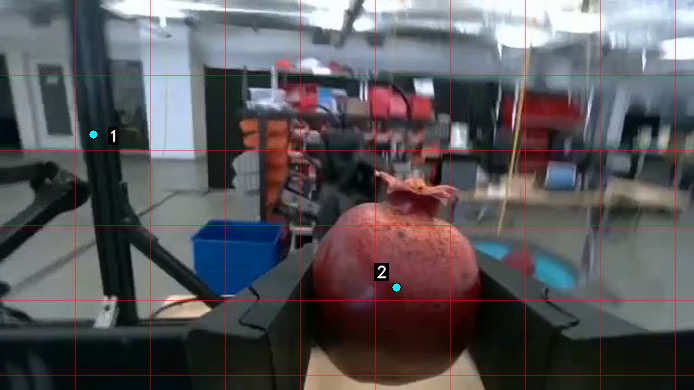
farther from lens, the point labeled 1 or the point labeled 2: the point labeled 1
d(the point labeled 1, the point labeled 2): 0.58m
